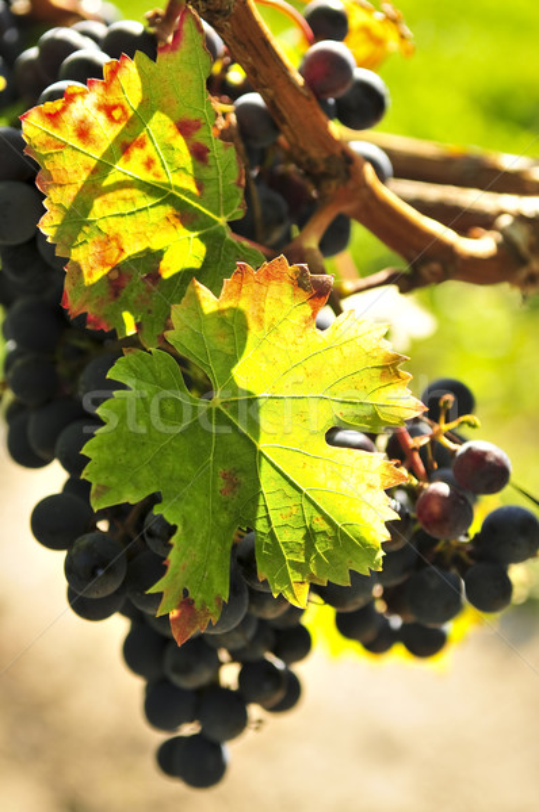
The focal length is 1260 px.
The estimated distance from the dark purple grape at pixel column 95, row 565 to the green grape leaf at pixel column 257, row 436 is 2 inches.
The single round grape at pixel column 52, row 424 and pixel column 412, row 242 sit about 4 inches from each other.
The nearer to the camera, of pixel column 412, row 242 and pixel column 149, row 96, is pixel column 149, row 96.
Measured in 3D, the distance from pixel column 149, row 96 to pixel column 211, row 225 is 1 inch.
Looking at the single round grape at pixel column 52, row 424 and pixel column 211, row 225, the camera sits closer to pixel column 211, row 225.
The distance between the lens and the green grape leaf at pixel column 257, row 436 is 10 inches.
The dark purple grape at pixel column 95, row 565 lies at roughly 11 inches from the camera.
